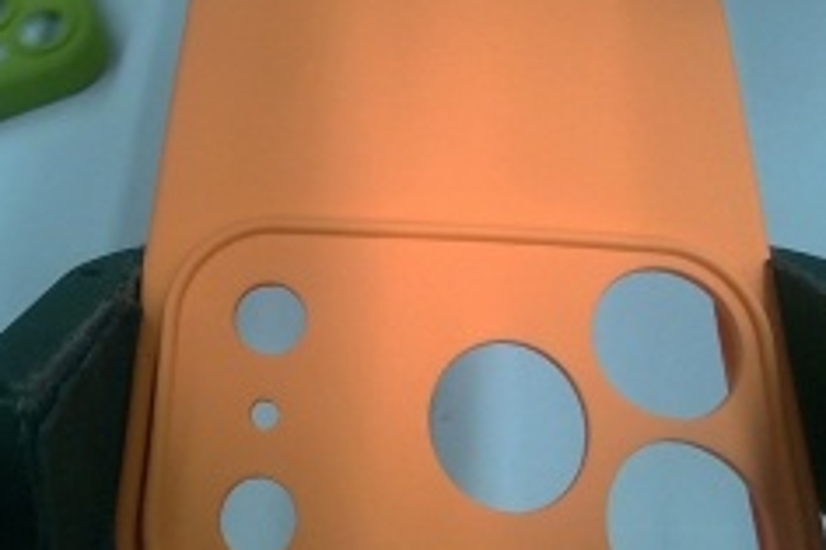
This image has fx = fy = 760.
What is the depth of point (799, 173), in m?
0.208
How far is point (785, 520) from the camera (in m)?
0.076
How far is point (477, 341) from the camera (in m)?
0.080
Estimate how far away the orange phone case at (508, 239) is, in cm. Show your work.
Actual size ≈ 6.8 cm
Edge pixels: (152, 239), (764, 239)
Size in the image = 764 - 152 = 612 px
Depth = focal length · actual size / size in the image = 760 · 6.8 / 612 = 8.4 cm
